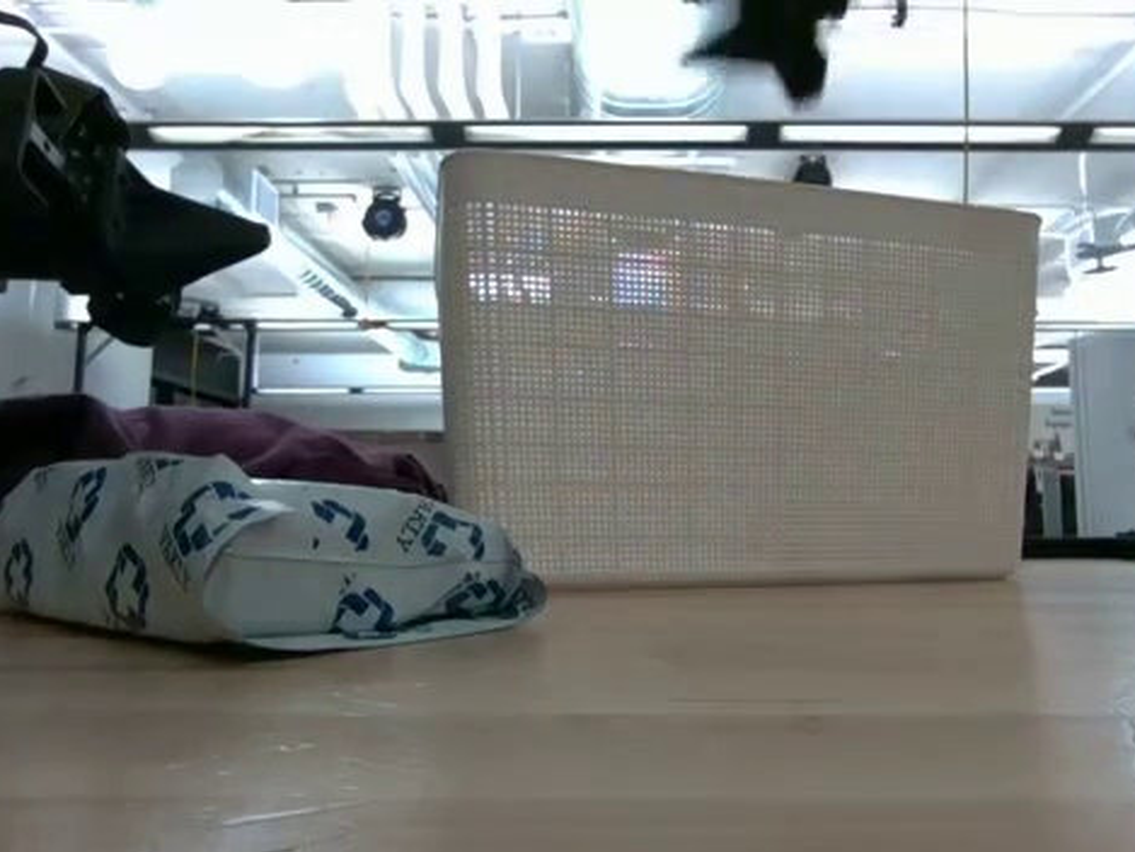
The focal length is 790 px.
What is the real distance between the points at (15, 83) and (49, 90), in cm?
1.6
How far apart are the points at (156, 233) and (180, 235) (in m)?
0.012
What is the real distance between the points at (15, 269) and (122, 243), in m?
0.058
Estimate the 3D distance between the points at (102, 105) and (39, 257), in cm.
9.9
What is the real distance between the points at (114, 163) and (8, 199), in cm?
6.8
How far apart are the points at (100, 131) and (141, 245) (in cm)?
8.8
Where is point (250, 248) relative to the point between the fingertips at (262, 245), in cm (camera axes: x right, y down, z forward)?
-0.3, 0.3, -0.7
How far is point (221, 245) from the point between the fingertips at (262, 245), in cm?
2.1
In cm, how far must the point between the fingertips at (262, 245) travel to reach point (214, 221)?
2.6
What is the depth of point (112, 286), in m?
0.437
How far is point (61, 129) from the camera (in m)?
0.407
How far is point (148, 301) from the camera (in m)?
0.439
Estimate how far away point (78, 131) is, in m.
0.419
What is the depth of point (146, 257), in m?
0.402
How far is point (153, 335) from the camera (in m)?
0.476
